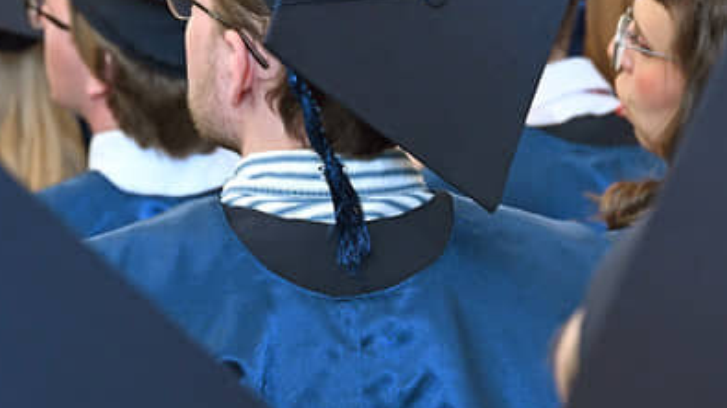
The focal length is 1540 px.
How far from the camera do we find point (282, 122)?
5.50 ft

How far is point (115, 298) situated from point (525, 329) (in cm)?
70

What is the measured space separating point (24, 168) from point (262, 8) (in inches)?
53.7

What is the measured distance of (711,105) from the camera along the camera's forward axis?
0.98m

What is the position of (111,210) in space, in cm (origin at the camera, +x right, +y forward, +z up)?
(-39, 244, -1)

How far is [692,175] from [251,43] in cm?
75

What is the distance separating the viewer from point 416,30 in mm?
1701

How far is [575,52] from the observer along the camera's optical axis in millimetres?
2937

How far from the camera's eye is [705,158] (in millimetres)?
975

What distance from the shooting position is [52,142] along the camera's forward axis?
2.89 m

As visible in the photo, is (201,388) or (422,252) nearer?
(201,388)

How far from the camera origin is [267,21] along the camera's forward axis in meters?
1.62

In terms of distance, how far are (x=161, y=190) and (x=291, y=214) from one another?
2.68 ft

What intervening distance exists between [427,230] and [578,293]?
0.19 m

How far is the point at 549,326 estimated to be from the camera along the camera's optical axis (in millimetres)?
1688

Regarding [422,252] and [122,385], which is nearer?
[122,385]

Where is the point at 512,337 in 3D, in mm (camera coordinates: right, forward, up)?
(162, 1666, -145)

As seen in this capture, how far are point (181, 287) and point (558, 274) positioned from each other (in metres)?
0.42

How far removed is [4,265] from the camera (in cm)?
105

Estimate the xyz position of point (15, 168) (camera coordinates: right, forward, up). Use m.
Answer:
(-0.64, 2.90, 0.07)
